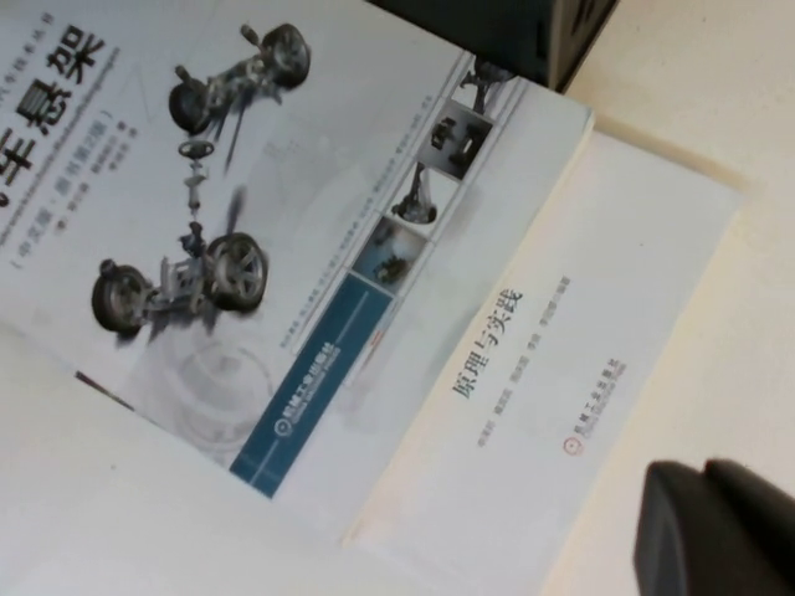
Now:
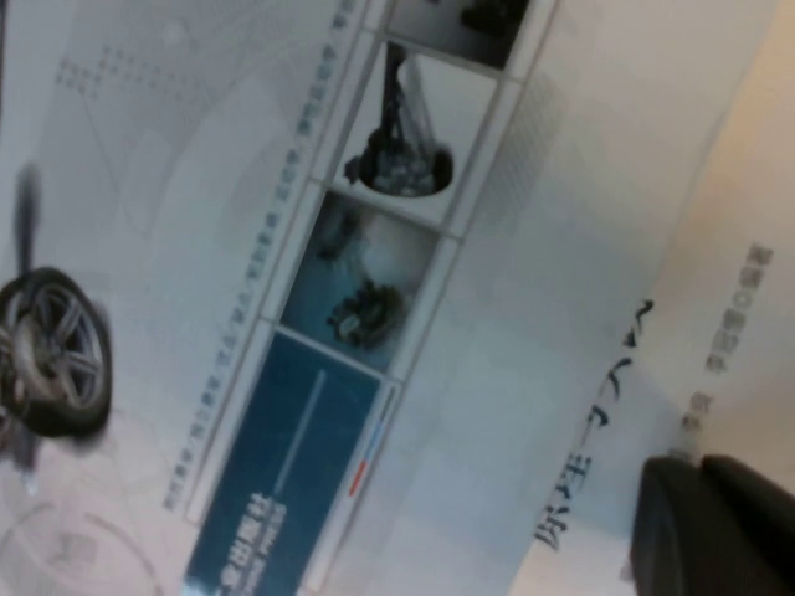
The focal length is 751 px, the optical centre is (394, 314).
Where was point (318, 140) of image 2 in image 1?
[382, 195]
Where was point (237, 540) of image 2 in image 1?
[314, 363]
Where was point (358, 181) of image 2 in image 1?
[396, 214]
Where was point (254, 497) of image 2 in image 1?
[325, 344]
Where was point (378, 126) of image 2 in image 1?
[408, 193]
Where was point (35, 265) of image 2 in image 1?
[235, 231]
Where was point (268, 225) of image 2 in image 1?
[353, 227]
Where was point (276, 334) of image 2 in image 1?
[348, 274]
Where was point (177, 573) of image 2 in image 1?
[281, 377]
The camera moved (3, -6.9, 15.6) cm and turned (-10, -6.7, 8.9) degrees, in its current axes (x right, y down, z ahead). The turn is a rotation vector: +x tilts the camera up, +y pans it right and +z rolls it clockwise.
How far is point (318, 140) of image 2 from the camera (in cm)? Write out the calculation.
Same point in image 1: (382, 195)
Lens distortion: small
Without the rotation = (382, 195) rotated by (10, 6.7, -8.9) degrees = (442, 52)
Shift in x = 442 - 318 = 124 px
Pixels from centre = 442 - 394 = 48 px
Depth = (focal length * move right - pixels from centre * move ahead) / shift = (751 * 3 - 48 * 15.6) / 124 = (2253 - 748.8) / 124 = 1504.2 / 124 = 12.1 cm
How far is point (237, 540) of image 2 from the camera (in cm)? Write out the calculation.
Same point in image 1: (314, 363)
Lens distortion: small
Without the rotation = (314, 363) rotated by (10, 6.7, -8.9) degrees = (400, 237)
Shift in y = 237 - 540 = -303 px
Pixels from centre = 237 - 314 = -77 px
Depth = (focal length * move down - pixels from centre * move ahead) / shift = (751 * (-6.9) - (-77) * 15.6) / (-303) = (-5181.9 - (-1201.2)) / (-303) = -3980.7 / (-303) = 13.1 cm
